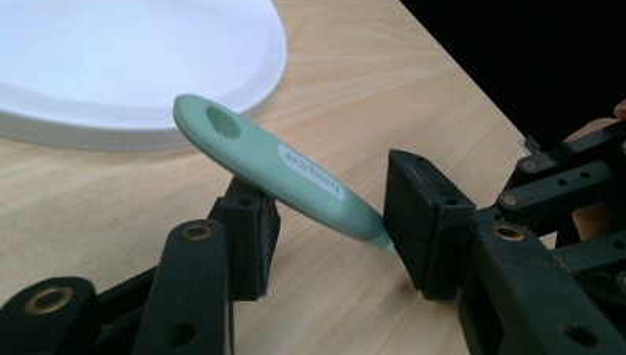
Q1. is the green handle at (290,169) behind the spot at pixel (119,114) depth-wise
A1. No

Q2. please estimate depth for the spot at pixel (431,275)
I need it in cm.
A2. 8.4 cm or so.

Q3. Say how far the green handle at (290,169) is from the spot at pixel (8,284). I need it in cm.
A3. roughly 8.1 cm

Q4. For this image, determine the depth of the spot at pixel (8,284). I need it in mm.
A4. About 89 mm from the camera.

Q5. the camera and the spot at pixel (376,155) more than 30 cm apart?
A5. No

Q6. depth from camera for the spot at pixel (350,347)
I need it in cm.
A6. It's about 13.4 cm away.

